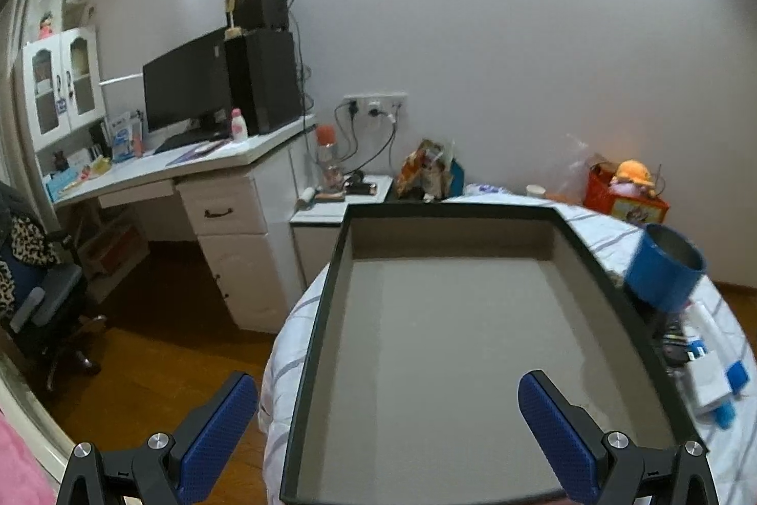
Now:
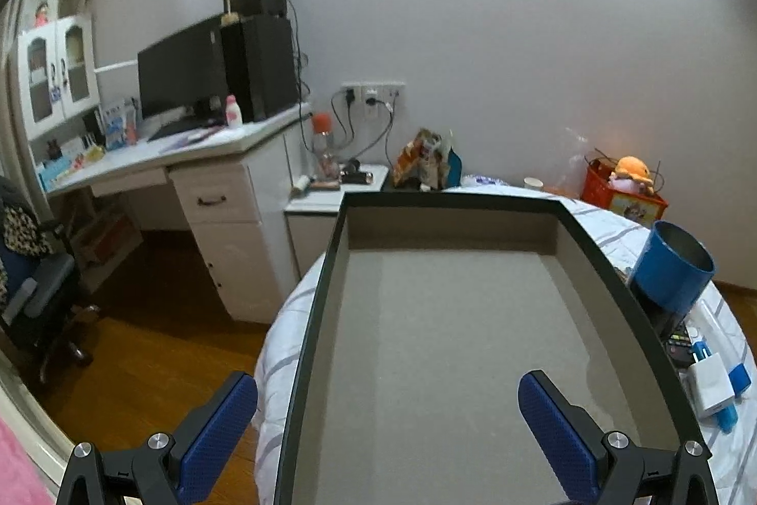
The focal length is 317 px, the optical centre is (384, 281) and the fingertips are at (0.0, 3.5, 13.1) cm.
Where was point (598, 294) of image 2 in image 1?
[592, 297]
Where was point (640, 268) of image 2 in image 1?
[632, 271]
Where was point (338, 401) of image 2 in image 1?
[342, 401]
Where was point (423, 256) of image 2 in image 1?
[424, 264]
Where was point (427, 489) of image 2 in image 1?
[428, 480]
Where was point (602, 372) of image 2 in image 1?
[598, 372]
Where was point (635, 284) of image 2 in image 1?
[628, 286]
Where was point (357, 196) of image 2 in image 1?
[360, 207]
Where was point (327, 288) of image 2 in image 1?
[331, 296]
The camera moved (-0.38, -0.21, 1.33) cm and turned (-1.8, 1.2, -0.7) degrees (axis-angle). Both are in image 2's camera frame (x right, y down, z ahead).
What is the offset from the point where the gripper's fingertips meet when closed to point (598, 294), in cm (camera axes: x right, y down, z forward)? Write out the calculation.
Same point in image 1: (592, 297)
Lens distortion: too large to triangulate
Depth ~ 22.8 cm
Right of the camera ~ 18.5 cm
Down from the camera ~ 1.1 cm
From the fingertips = (right, down, depth) - fingertips = (18.5, 1.1, 22.8) - (0.0, 3.5, 13.1) = (18.5, -2.4, 9.7) cm
If I closed now, would that point be between the fingertips? no
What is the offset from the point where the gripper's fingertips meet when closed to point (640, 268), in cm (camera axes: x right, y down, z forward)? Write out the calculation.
Same point in image 1: (632, 271)
Lens distortion: too large to triangulate
Depth ~ 18.1 cm
Right of the camera ~ 19.4 cm
Down from the camera ~ -1.0 cm
From the fingertips = (right, down, depth) - fingertips = (19.4, -1.0, 18.1) - (0.0, 3.5, 13.1) = (19.4, -4.5, 5.0) cm
If I closed now, would that point be between the fingertips? no
